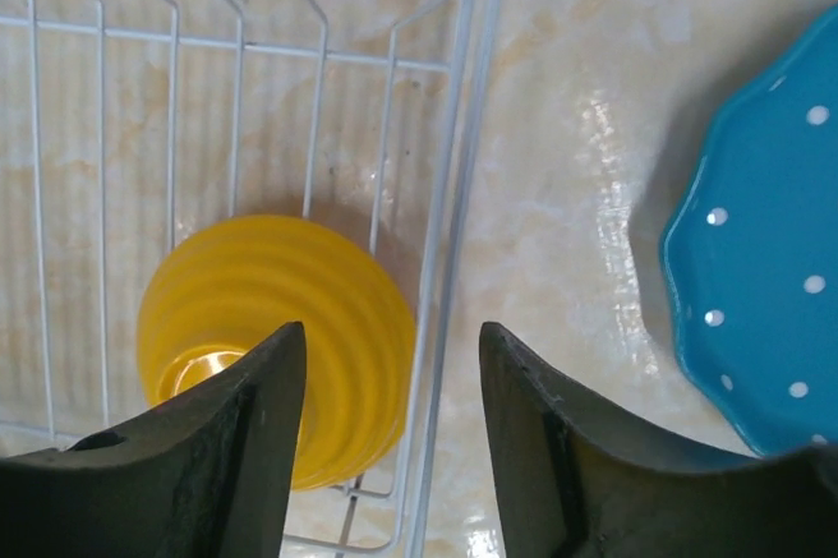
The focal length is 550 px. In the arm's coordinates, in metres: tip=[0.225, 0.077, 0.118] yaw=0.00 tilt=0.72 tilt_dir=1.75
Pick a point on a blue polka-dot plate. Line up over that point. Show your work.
Blue polka-dot plate: at (804, 250)
Going straight down, the gripper lands at: (431, 263)
Error right in the image ~ 0.152 m
Error up in the image ~ 0.012 m
Image right, in the arm's axes = (cos(yaw), sin(yaw)) = (cos(0.00), sin(0.00)) = (1.000, 0.000)
Image up, in the arm's axes = (-sin(yaw), cos(yaw)) = (0.000, 1.000)
Move = error right * image right + error up * image up = 0.152 * (1.000, 0.000) + 0.012 * (0.000, 1.000) = (0.152, 0.012) m
New position = tip + move = (0.225, 0.077) + (0.152, 0.012) = (0.377, 0.089) m
Length of the move = sqrt(0.152**2 + 0.012**2) = 0.152 m
Already lined up (within 0.02 m)? 0.152 >= 0.02, so no
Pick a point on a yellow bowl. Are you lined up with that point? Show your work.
Yellow bowl: at (266, 271)
Going straight down, the gripper lands at: (431, 263)
Error right in the image ~ -0.055 m
Error up in the image ~ 0.005 m
Image right, in the arm's axes = (cos(yaw), sin(yaw)) = (cos(0.00), sin(0.00)) = (1.000, 0.000)
Image up, in the arm's axes = (-sin(yaw), cos(yaw)) = (0.000, 1.000)
Move = error right * image right + error up * image up = -0.055 * (1.000, 0.000) + 0.005 * (0.000, 1.000) = (-0.055, 0.005) m
New position = tip + move = (0.225, 0.077) + (-0.055, 0.005) = (0.170, 0.082) m
Length of the move = sqrt((-0.055)**2 + 0.005**2) = 0.055 m
Lined up (within 0.02 m)? 0.055 >= 0.02, so no
